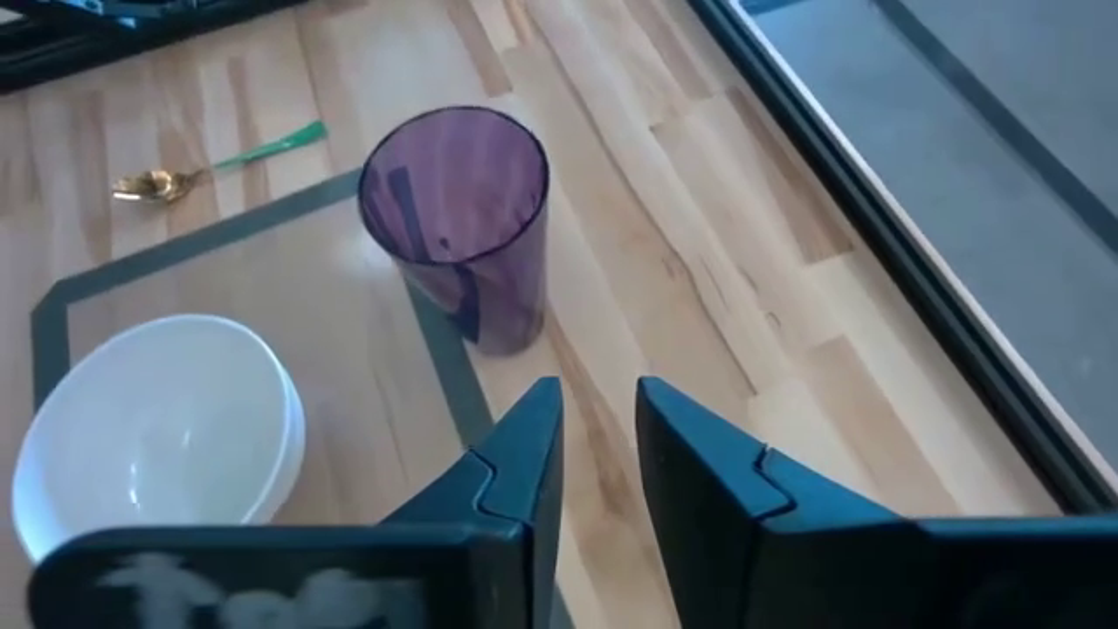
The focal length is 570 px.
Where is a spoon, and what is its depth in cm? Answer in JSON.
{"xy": [161, 186], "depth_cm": 46.0}
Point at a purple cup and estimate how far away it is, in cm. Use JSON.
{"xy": [451, 189], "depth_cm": 31.3}
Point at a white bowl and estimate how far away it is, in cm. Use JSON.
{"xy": [165, 439], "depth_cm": 35.5}
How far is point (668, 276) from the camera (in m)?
0.408
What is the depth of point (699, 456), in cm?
7.4
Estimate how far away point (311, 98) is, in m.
0.502
